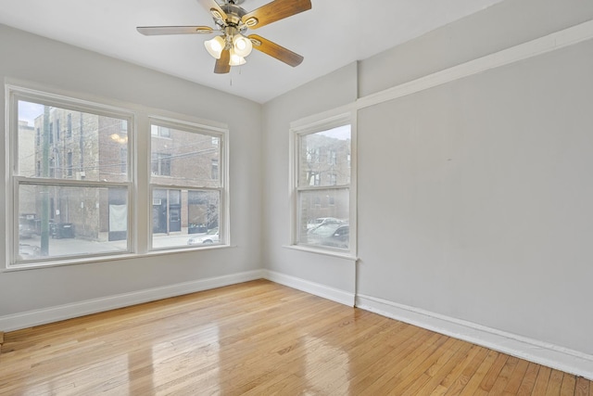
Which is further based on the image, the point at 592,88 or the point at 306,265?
the point at 306,265

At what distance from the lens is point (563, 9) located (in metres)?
2.04

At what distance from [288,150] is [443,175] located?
2.21m

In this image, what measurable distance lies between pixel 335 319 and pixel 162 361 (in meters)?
1.62

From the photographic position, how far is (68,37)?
2.80 meters

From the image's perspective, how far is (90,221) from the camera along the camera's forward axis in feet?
10.2

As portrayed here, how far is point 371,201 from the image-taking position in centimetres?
315

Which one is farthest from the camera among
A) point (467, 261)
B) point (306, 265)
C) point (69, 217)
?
point (306, 265)

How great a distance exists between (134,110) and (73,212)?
1324mm

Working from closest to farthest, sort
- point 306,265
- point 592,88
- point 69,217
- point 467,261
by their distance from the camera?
point 592,88 → point 467,261 → point 69,217 → point 306,265

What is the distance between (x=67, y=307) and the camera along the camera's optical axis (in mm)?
2867

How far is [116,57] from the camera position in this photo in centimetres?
319

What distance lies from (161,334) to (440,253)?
8.79 ft

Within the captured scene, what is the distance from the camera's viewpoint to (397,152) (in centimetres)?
294

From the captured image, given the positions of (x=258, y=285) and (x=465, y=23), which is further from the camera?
(x=258, y=285)

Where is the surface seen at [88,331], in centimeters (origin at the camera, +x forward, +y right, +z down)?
(260, -193, 124)

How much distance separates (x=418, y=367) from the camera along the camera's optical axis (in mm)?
2045

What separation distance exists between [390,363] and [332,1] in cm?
292

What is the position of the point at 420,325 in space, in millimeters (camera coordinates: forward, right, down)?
(2705, 1197, 1229)

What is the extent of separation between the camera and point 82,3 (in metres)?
2.36

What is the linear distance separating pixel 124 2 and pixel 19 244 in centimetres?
246

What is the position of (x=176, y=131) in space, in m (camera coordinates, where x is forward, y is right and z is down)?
(3.74, -1.61, -0.89)
